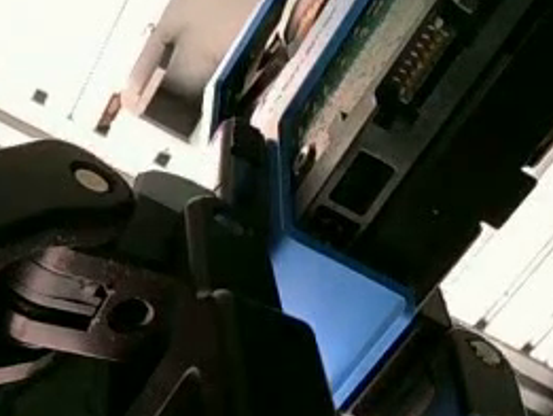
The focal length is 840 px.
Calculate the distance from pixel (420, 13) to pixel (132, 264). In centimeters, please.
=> That's roughly 5.6 cm.
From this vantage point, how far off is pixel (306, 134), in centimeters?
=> Estimated at 15.3 cm.
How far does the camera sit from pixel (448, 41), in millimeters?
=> That's 123 mm.
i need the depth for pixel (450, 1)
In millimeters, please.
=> 121 mm, roughly.
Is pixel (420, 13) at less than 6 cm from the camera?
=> No.
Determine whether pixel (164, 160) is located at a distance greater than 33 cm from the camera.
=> Yes.
